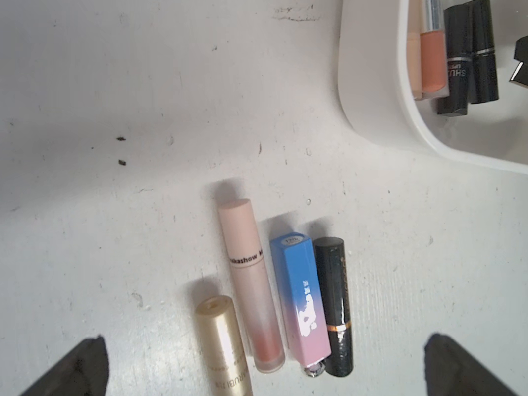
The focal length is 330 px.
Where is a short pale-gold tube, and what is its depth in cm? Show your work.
Position in the image: (216, 318)
Endpoints: (206, 368), (246, 359)
Size in pixels = sqrt((246 - 206)^2 + (368 - 359)^2) = 41 px
True size: about 2.2 cm
Depth = focal length * true size / size in pixels = 330 * 2.2 / 41 = 17.7 cm
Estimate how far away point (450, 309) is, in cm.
28.4
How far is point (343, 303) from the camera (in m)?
0.211
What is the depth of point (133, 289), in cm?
17.4
